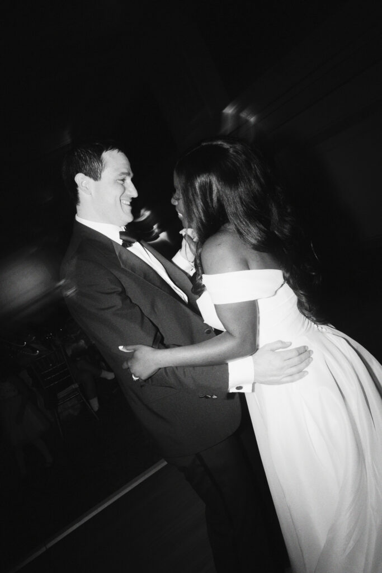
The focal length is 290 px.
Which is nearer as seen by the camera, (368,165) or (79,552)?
(79,552)

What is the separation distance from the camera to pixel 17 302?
530 centimetres

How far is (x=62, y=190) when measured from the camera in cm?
464

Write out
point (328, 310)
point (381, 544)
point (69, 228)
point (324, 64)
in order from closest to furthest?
point (381, 544)
point (324, 64)
point (328, 310)
point (69, 228)

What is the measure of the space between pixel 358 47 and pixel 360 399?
257 centimetres

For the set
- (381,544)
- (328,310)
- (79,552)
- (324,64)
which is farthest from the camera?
(328,310)

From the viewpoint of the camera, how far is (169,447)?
3.92ft

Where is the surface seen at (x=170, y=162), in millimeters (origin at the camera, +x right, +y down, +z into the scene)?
(-299, -1841, 4375)

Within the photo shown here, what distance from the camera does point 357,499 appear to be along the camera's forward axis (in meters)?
1.04

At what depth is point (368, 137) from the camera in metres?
2.44

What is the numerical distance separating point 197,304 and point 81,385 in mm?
3761

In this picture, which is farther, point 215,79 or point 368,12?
point 215,79

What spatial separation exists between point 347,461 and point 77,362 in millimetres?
4423

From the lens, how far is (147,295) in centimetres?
117

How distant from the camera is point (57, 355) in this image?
4.05 meters

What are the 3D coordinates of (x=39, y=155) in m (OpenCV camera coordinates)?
(-2.07, -1.79, 4.03)

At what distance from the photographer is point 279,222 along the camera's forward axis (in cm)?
117

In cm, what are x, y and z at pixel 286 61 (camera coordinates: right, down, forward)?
(88, -207, 271)

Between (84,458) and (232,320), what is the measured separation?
3.29 meters

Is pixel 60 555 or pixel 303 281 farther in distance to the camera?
pixel 60 555

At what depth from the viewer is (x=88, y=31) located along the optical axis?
333 cm

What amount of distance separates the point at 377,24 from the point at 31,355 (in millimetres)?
4912

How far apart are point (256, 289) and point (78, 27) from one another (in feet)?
12.8
